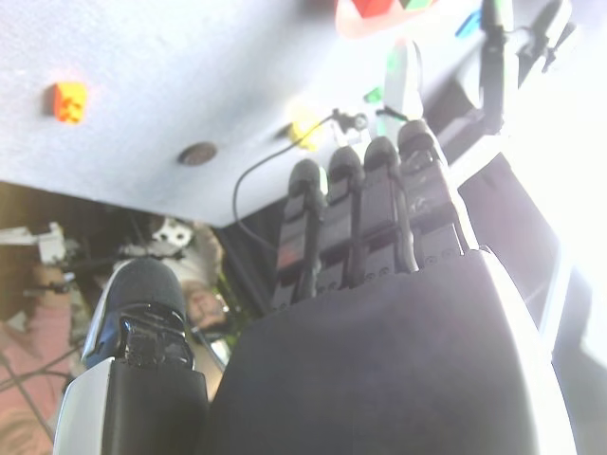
What's the depth of pixel (x=432, y=37) in this frame? Roughly is fine.
about 428 millimeters
how far pixel (x=368, y=50) from pixel (x=153, y=95)
Roughly is fine.
about 253 millimeters
Pixel (x=61, y=168) — depth? Roughly is fine.
about 285 millimeters
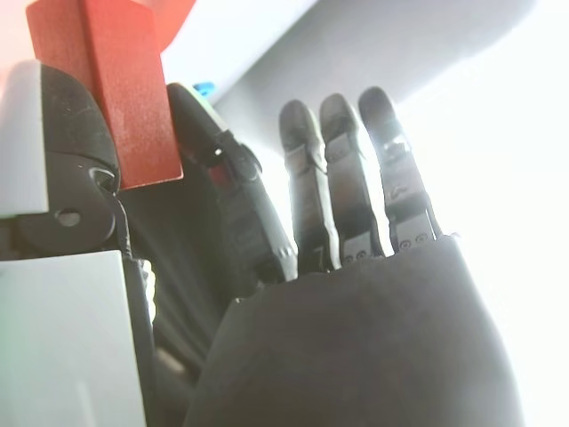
What's the depth of pixel (x=453, y=64) in this frame? Roughly is fine.
about 321 millimeters
how far pixel (x=324, y=59) from pixel (x=250, y=112)
Roughly is fine.
about 158 millimeters
Pixel (x=311, y=27) — depth? Roughly is fine.
about 351 millimeters
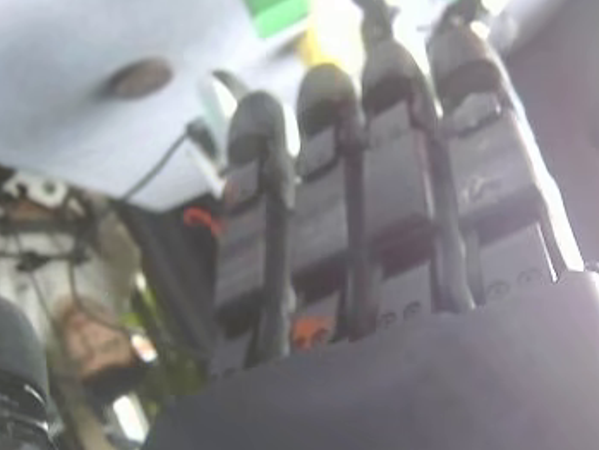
What's the depth of pixel (x=326, y=31) in this frame? Roughly is fine.
about 457 millimeters
how far pixel (x=184, y=66) from pixel (x=326, y=31)
Roughly is fine.
about 119 millimeters
Pixel (x=165, y=45) — depth? Roughly is fine.
about 378 millimeters
